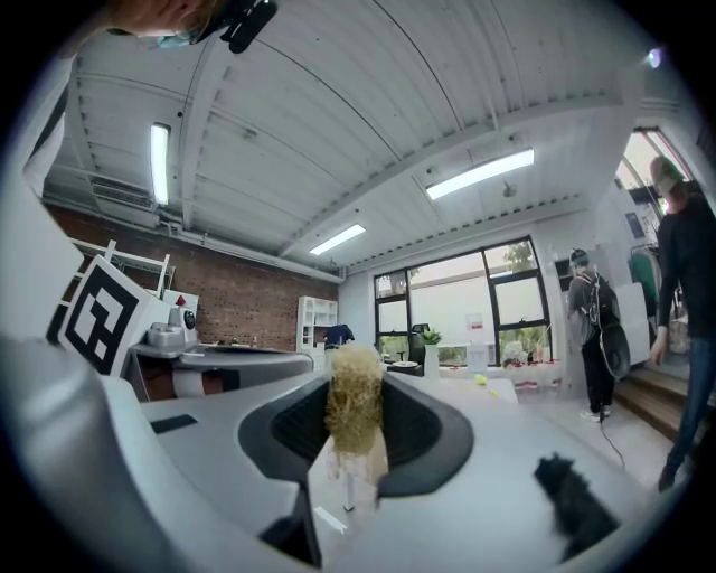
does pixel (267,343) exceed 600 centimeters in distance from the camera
No
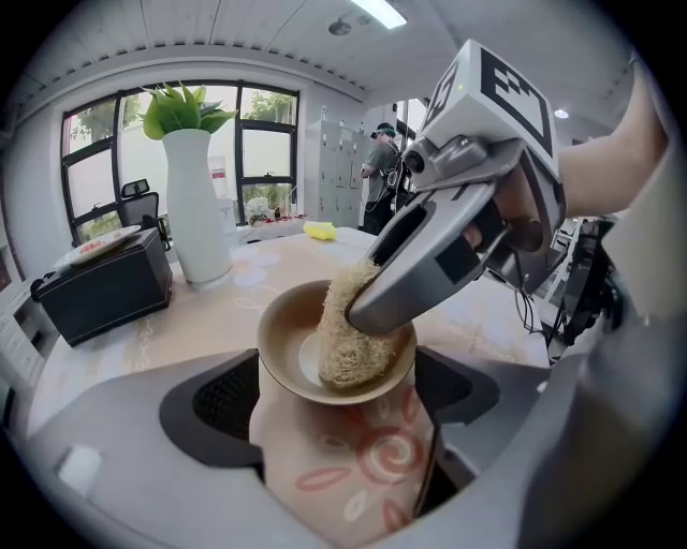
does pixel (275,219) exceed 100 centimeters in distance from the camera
Yes
